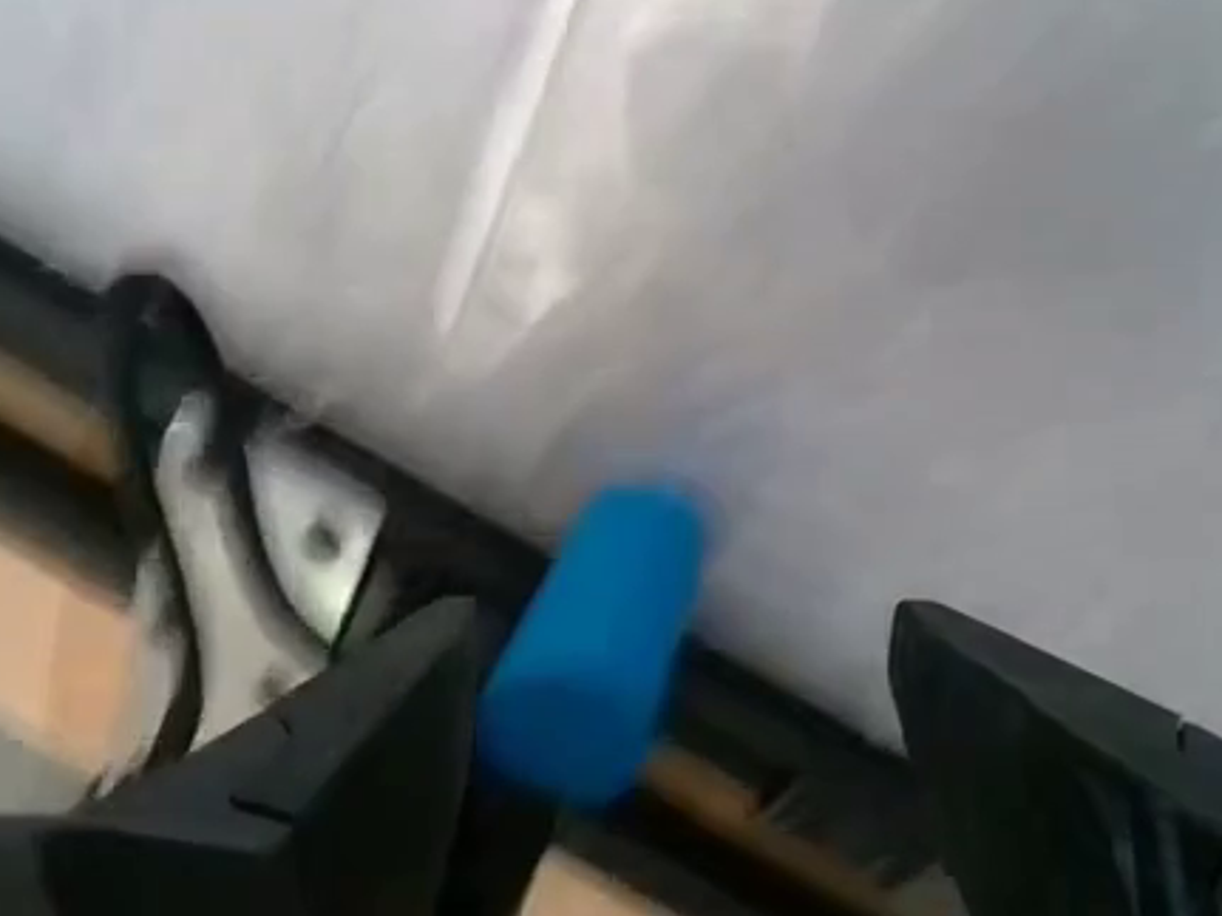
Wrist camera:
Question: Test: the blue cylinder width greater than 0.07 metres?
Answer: No

